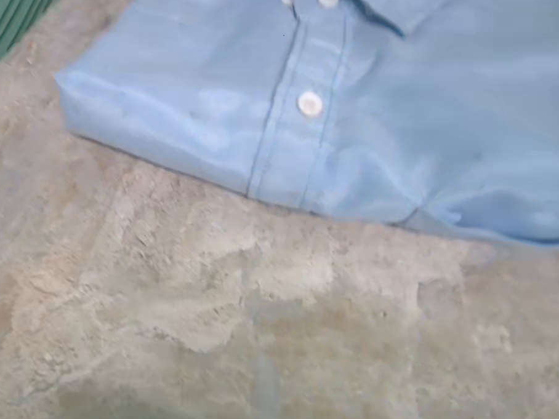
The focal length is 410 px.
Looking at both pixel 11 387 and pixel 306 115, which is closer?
pixel 11 387

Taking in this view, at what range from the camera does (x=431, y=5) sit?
0.828 feet

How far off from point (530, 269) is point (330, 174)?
95 millimetres

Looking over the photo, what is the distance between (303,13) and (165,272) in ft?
0.512

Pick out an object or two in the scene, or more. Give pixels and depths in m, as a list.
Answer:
- folded thin woven shirt (386, 85): 0.220 m

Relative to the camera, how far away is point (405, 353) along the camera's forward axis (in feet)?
0.575

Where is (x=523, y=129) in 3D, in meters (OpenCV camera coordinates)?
(0.090, -0.028, 0.196)

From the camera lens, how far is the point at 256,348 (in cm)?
16.4

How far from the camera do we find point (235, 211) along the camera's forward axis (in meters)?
0.208

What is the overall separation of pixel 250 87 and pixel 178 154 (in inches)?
1.81

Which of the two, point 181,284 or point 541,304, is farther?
point 541,304

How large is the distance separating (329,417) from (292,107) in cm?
12.5

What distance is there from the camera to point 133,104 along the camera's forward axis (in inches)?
7.46

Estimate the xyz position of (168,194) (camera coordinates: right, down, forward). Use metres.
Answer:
(-0.058, -0.007, 0.209)

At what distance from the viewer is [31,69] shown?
254 millimetres

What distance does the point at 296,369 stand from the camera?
0.531 ft

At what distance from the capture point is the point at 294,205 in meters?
0.199

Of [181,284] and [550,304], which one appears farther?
[550,304]
